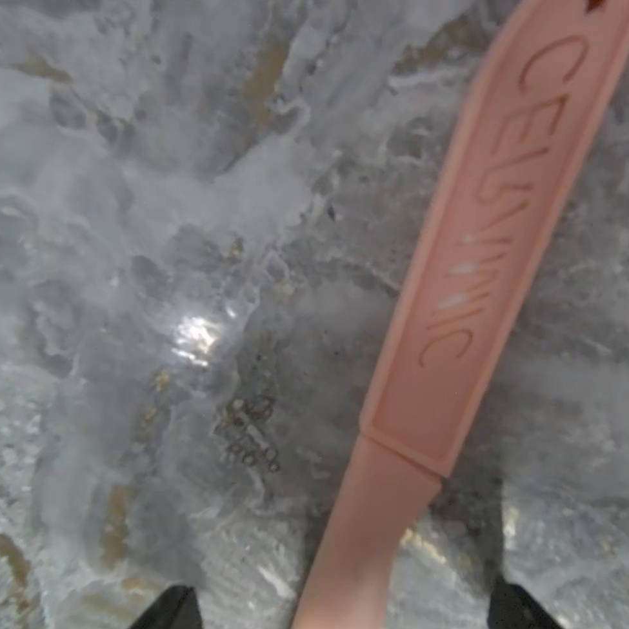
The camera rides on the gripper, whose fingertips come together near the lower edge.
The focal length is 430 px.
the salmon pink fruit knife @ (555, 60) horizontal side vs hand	right
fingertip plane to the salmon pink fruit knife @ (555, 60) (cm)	1.3
